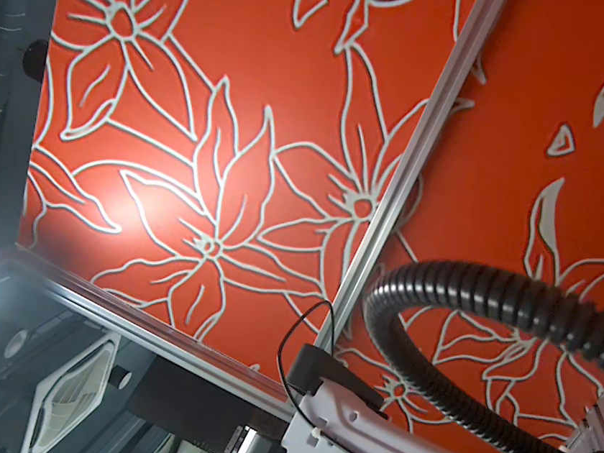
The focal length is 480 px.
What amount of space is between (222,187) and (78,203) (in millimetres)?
232

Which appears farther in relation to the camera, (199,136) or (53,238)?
(53,238)

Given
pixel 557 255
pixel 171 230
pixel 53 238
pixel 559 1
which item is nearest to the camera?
pixel 559 1

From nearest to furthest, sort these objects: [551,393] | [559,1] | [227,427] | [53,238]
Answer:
[559,1], [551,393], [53,238], [227,427]

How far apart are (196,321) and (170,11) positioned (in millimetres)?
422

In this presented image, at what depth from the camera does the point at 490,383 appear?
0.704 metres

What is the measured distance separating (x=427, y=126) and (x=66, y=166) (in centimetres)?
53.5

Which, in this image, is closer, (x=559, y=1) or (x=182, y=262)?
(x=559, y=1)

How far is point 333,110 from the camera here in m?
0.667

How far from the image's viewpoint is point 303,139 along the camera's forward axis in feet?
2.273

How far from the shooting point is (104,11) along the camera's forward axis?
2.386 ft

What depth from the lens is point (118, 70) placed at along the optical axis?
74.6 cm

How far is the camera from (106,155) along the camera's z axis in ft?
2.593

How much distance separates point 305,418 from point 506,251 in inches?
16.97

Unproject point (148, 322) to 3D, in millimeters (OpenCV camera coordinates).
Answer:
(-236, 148, 849)

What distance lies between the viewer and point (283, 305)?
77.6cm

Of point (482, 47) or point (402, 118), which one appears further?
point (402, 118)

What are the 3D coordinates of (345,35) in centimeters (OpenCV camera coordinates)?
(6.1, -22.5, 63.6)

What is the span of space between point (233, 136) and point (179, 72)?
3.96 inches

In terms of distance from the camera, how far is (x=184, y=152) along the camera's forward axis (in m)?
0.752

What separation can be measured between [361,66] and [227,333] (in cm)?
44.4

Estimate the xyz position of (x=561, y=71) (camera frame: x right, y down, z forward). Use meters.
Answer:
(0.323, -0.183, 0.563)

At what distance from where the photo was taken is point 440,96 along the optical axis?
60.0cm
